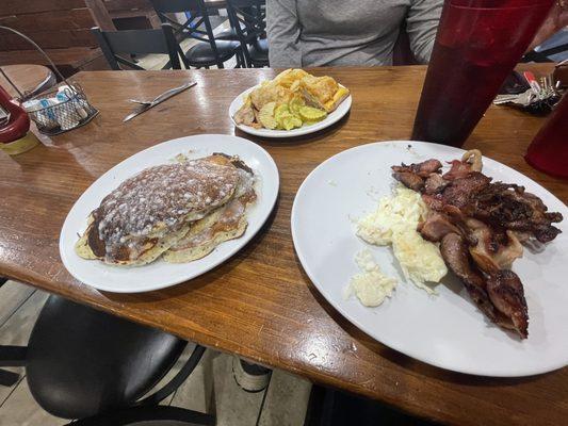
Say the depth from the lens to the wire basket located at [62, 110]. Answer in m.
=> Depth: 0.55m.
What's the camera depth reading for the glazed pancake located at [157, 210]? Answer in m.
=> That's 0.32m.
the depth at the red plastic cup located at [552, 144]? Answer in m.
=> Roughly 0.34m from the viewpoint.
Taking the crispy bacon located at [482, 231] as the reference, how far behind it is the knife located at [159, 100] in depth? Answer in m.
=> Approximately 0.31m.
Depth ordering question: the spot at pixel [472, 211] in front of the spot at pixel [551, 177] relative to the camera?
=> Yep.
